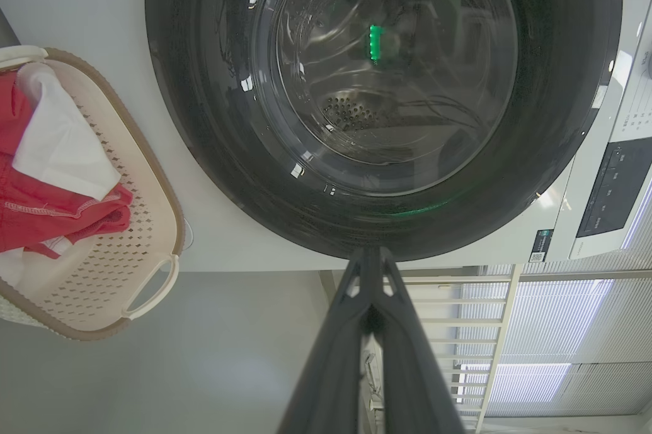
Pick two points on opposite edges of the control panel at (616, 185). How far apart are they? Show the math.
Actual size ~ 18.5 cm
Edges: (596, 234), (635, 139)
Size in the image = sqrt((635 - 596)**2 + (234 - 139)**2) = 103 px
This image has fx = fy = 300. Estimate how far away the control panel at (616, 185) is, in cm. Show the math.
Distance = focal length * actual size / size in the image = 300 * 18.5 / 103 = 53.9 cm
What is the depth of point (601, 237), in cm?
60.0
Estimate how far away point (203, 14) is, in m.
0.337
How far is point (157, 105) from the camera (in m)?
0.407
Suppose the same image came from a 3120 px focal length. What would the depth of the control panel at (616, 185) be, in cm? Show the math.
Distance = focal length * actual size / size in the image = 3120 * 18.5 / 103 = 560.4 cm
